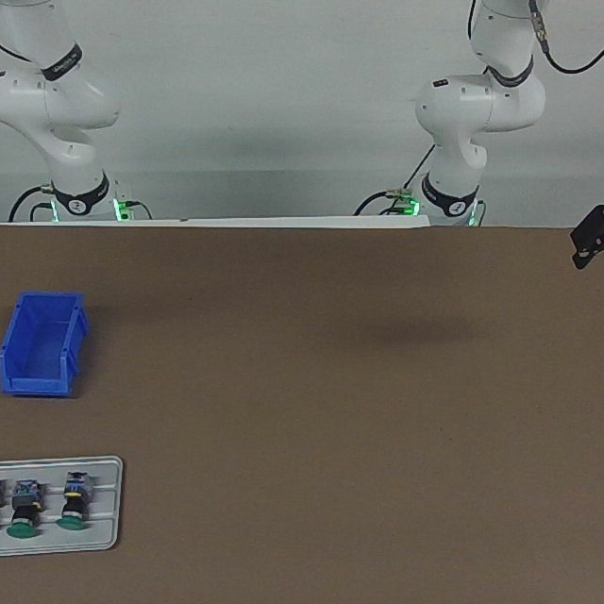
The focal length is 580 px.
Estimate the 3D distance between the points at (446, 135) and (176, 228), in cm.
58.6
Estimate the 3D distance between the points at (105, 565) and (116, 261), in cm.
59.6
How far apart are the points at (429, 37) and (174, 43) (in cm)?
68.4
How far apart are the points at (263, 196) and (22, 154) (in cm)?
77.6
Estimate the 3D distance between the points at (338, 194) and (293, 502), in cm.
135.0
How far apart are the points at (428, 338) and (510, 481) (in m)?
0.29
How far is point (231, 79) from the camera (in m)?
1.63
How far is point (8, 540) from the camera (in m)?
0.85
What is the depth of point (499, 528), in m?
0.88
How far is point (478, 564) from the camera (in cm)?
84.3
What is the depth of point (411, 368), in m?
1.04
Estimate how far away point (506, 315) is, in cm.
110.7
